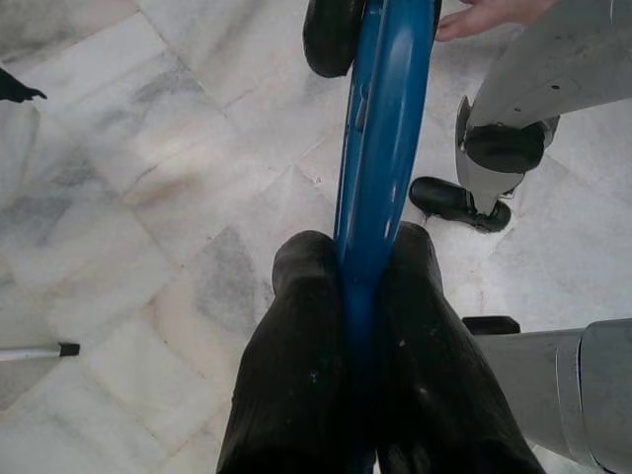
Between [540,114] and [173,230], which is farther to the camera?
[173,230]

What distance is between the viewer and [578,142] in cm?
77.5

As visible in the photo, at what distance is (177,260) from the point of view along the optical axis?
2.609 ft

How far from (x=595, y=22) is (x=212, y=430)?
81.0 cm

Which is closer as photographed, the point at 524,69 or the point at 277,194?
the point at 524,69

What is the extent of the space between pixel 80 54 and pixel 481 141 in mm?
882

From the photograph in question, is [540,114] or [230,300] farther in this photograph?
[230,300]

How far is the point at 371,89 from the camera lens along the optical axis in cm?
6.6

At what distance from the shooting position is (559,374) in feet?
0.82

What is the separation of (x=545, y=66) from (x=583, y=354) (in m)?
0.20

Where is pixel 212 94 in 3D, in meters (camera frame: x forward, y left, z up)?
(0.819, 0.213, 0.294)

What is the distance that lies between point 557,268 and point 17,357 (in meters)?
1.05

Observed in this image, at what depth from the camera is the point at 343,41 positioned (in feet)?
0.29

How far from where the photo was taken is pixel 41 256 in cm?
83.0

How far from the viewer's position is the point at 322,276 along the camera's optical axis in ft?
0.23

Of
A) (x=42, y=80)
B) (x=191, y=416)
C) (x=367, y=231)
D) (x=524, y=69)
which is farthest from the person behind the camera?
(x=42, y=80)

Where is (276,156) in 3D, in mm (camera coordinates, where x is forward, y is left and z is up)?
(795, 79, 161)

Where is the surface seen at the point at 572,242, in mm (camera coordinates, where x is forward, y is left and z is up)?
(757, -486, -9)

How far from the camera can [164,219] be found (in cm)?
80.6

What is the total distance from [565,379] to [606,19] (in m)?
0.22

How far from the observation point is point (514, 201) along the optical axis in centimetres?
76.9

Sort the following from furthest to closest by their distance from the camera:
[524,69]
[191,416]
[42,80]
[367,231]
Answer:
1. [42,80]
2. [191,416]
3. [524,69]
4. [367,231]

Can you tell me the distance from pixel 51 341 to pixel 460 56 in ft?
3.33
